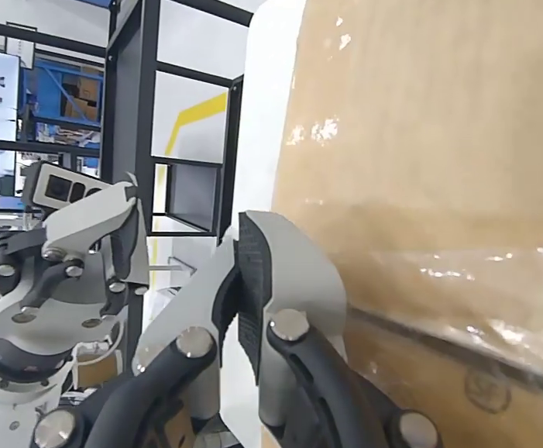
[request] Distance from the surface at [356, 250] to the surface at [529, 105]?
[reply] 2.3 inches.
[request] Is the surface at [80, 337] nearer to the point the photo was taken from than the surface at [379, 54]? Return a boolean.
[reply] False
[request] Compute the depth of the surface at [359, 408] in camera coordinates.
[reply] 2.7 inches.
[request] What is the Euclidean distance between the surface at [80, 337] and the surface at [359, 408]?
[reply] 8.1 inches.
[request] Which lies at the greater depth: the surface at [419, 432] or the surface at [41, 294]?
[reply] The surface at [41, 294].
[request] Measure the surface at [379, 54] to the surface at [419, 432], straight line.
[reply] 4.1 inches.
